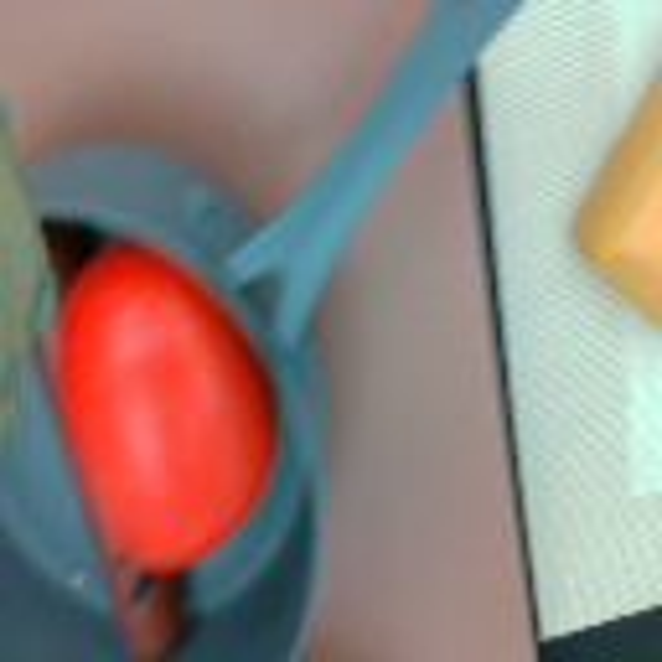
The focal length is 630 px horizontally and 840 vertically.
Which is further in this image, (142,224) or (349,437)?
(349,437)

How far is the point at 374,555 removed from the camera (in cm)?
24.7

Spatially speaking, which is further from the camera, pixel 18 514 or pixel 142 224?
pixel 18 514

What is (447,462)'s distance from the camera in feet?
0.77

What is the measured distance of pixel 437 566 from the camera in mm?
248

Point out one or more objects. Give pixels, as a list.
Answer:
- red tomato (162, 400)

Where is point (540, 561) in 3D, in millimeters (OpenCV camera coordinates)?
(84, 67, 255)

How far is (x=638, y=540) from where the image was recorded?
9.96 inches

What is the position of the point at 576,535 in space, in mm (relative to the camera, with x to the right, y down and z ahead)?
(97, 58, 251)

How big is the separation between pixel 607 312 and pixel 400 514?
0.307ft

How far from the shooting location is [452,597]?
252 mm

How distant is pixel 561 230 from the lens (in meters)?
0.22

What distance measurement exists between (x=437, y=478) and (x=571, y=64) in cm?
11.6

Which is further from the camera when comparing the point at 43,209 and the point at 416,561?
the point at 416,561

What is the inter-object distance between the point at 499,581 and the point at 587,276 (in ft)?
0.31

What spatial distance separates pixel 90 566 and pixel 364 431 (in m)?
0.11

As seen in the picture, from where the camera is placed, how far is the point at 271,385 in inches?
7.91

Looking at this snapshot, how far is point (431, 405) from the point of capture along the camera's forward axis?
0.23 meters
